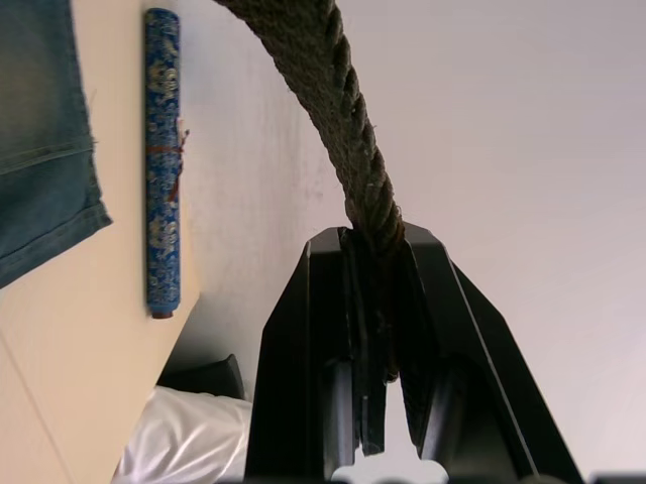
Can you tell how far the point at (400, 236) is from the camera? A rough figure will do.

Around 8 cm.

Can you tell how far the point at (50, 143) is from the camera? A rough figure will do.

Around 31 cm.

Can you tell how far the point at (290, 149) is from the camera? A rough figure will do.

Around 64 cm.

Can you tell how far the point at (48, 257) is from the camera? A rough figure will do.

Around 32 cm.

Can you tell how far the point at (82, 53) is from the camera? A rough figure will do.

Around 35 cm.

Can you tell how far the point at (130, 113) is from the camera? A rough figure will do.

Around 46 cm.

